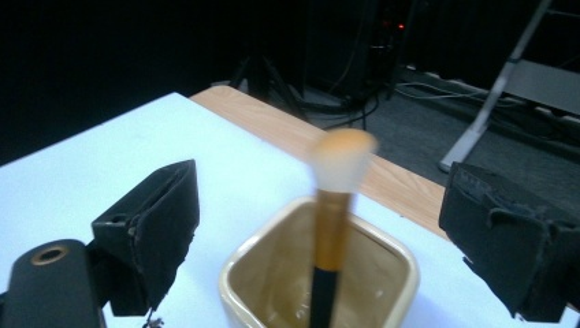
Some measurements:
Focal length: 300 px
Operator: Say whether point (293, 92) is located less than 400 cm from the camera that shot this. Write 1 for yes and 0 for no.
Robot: 1
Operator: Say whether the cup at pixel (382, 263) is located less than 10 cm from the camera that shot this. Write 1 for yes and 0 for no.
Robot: 0
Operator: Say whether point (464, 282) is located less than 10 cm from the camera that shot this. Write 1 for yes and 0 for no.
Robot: 0
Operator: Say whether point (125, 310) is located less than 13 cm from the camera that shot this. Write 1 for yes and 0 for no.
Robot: 1
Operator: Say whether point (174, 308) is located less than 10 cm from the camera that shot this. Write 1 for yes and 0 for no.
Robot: 0
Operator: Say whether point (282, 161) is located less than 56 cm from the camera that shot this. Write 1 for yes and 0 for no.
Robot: 1
